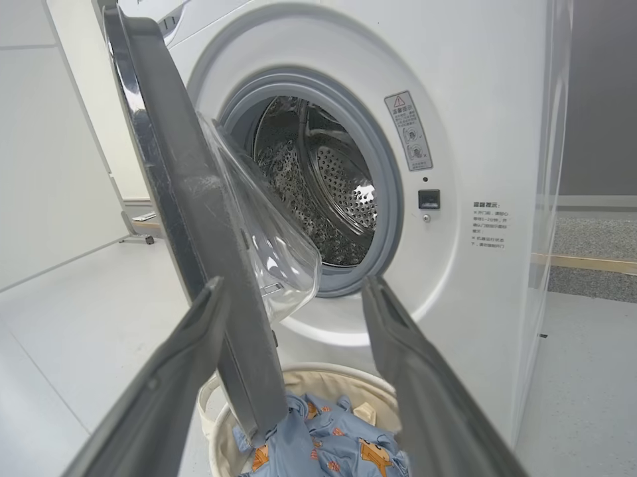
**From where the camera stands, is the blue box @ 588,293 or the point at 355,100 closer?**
not in the image

**Check: the point at 233,84 nearer than 100cm to camera?**
yes

**Please estimate how far the washing machine @ 491,133 lies from the point at 294,436.**
41.1cm

**What's the depth of the point at 396,186 in this frame?**
37.8cm

**Camera-wise, the light-blue clothes or the point at 301,399, which is closer?**
the light-blue clothes

**Distance of the cream basket from the lens?**
52.3cm

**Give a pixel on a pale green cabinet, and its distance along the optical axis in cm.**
not in the image

